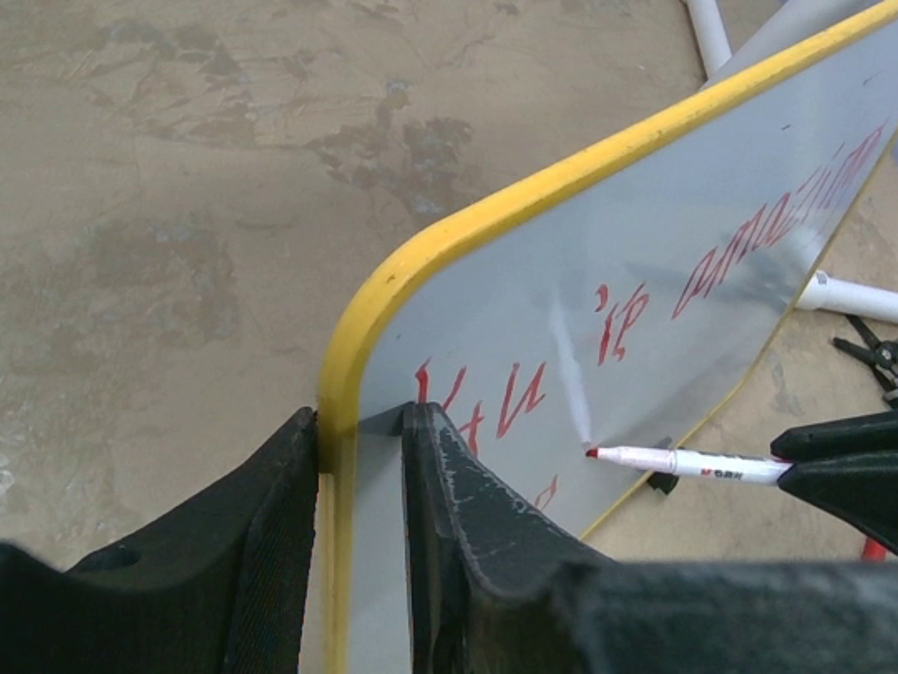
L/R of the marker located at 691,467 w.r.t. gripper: right
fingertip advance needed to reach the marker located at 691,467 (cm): 5.5
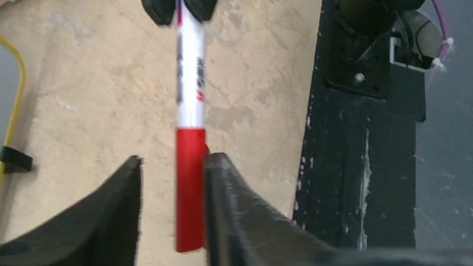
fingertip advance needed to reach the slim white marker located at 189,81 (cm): 1.9
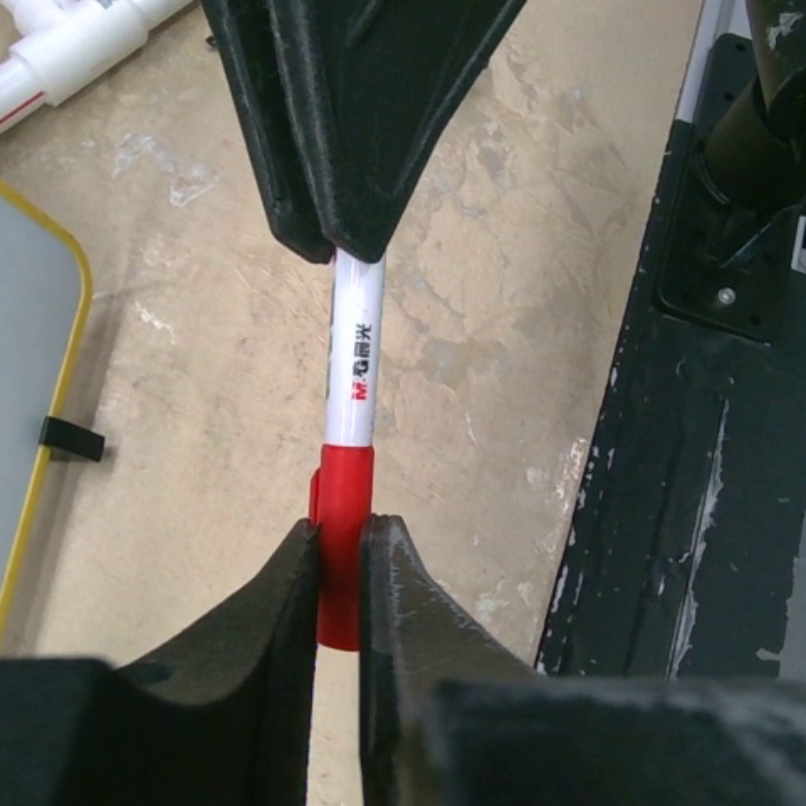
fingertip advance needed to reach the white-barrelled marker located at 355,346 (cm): 2.6
